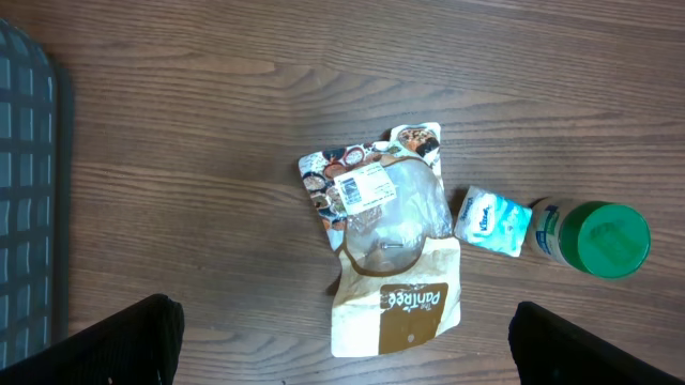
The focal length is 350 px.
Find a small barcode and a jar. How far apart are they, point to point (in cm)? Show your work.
Small barcode: at (353, 198), depth ≈ 31.6 cm
Jar: at (591, 234), depth ≈ 29.3 cm
Offset in the image plane ≈ 20.4 cm
Depth offset = 31.6 - 29.3 = 2.3 cm
Straight-line distance = √(offset in the image plane² + depth offset²) = √(20.4² + 2.3²) = 20.5 cm
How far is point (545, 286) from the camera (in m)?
0.382
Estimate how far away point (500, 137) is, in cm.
37.0
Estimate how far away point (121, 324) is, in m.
0.074
